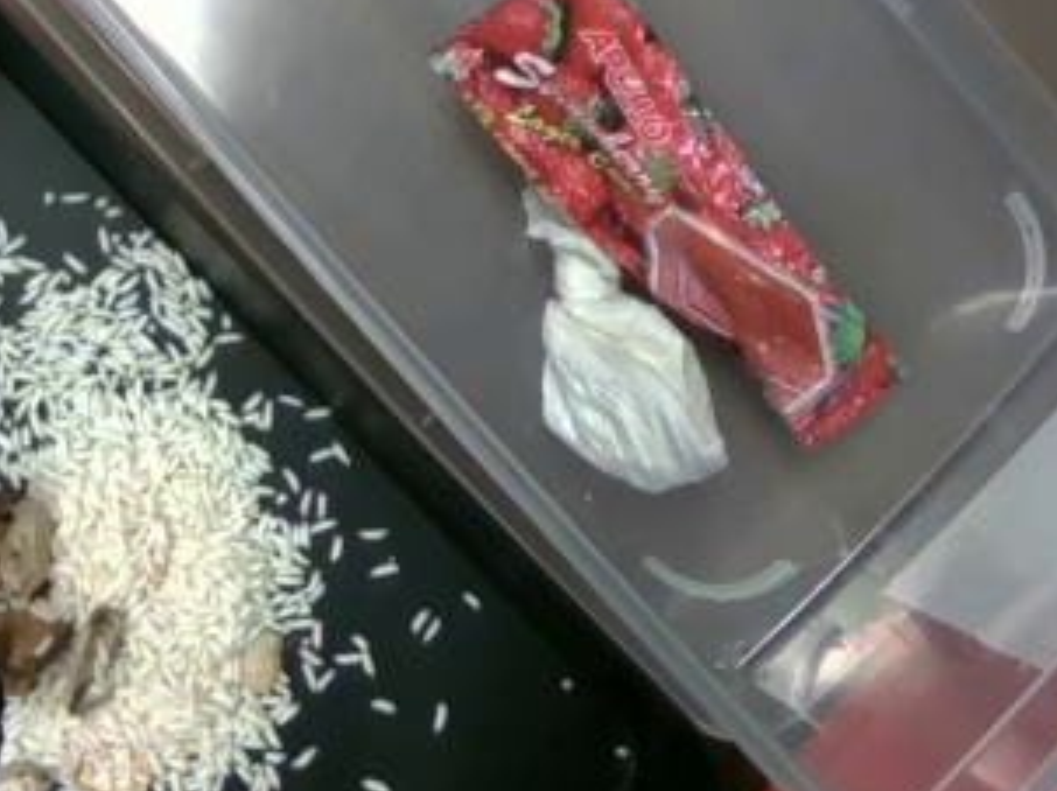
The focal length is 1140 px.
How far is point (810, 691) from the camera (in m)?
0.28
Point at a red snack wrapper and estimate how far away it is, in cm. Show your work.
Location: (565, 75)
Edge pixels: (508, 0), (853, 414)
Span in the image = sqrt((853 - 508)**2 + (414 - 0)**2) = 539 px
Actual span ~ 13.4 cm
Depth = focal length * actual span / span in the image = 1140 * 13.4 / 539 = 28.3 cm
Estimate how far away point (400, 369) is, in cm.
19.1
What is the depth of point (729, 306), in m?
0.28
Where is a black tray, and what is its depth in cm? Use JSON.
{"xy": [596, 789], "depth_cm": 28.0}
